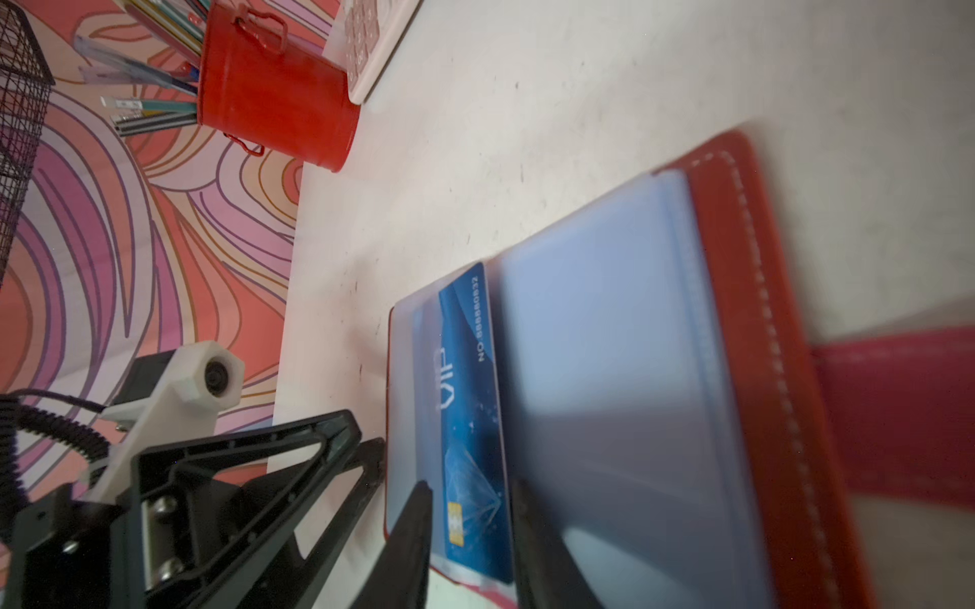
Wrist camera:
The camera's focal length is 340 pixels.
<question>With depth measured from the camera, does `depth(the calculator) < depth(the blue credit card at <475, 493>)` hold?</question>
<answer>no</answer>
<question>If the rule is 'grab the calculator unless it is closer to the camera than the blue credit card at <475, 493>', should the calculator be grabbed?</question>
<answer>yes</answer>
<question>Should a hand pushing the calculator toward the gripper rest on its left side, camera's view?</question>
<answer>yes</answer>
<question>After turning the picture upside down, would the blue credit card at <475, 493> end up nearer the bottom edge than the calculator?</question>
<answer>no</answer>
